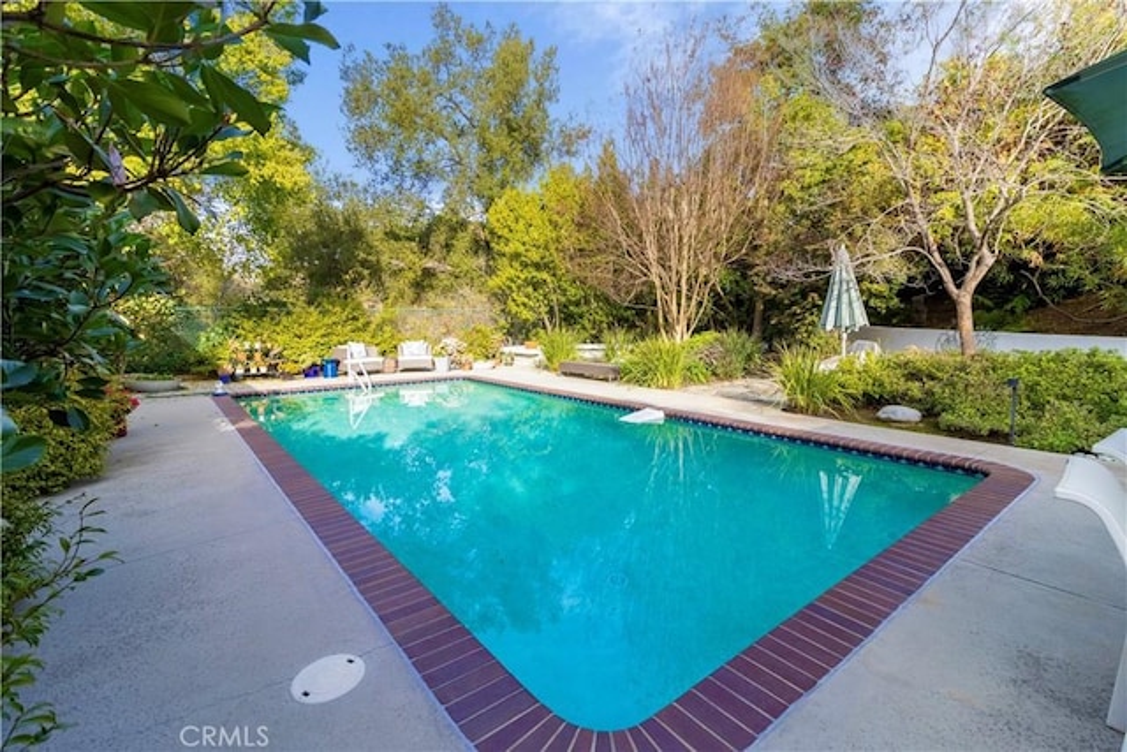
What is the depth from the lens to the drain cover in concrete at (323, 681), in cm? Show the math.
Opposite edges: (290, 692), (365, 664)
Physical size parallel to the image plane ~ 36.4 cm
Size in pixels = sqrt((365 - 290)**2 + (692 - 664)**2) = 80 px
Focal length ~ 550 px
Distance = focal length * physical size / size in pixels = 550 * 36.4 / 80 = 250.2 cm
